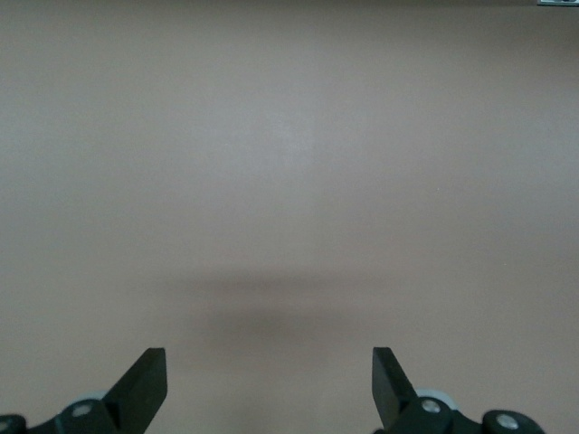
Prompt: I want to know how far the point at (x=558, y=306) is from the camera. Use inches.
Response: 25.0

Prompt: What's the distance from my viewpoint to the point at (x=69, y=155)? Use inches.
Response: 23.2

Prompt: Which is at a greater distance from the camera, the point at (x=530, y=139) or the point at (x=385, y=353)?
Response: point at (x=530, y=139)

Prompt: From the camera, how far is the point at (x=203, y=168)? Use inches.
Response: 23.7

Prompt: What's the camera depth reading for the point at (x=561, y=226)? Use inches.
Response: 24.7

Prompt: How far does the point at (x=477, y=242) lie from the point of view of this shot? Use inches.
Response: 24.6

